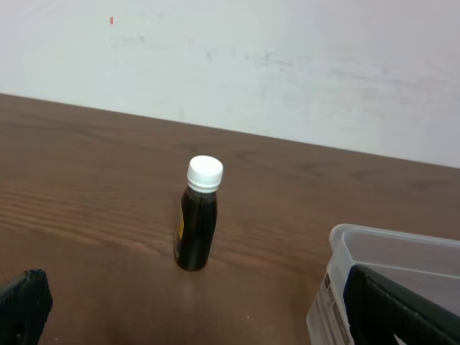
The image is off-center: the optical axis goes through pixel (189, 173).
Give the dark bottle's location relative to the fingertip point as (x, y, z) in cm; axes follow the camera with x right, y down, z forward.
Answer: (0.9, -0.8, 17.5)
